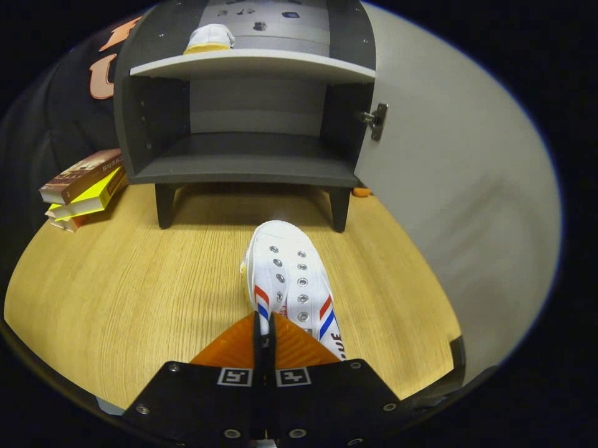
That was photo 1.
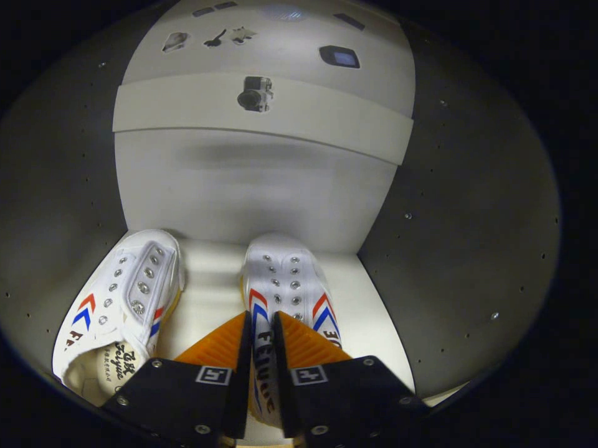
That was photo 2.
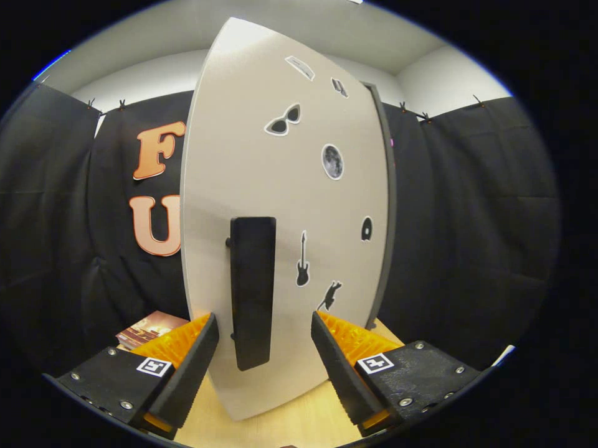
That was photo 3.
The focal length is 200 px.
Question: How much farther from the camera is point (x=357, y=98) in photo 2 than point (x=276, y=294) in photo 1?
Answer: 1.3in.

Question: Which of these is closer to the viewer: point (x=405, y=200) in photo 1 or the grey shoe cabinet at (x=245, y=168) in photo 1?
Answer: Point (x=405, y=200) in photo 1.

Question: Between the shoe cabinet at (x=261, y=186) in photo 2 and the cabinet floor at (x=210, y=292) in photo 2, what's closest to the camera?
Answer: The cabinet floor.

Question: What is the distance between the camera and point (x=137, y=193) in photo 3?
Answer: 28.1in.

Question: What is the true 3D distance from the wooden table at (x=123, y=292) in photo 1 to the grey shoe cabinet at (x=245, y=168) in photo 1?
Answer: 10.6in.

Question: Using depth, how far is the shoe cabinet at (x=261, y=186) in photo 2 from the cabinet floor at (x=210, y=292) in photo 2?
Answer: 5.7in.

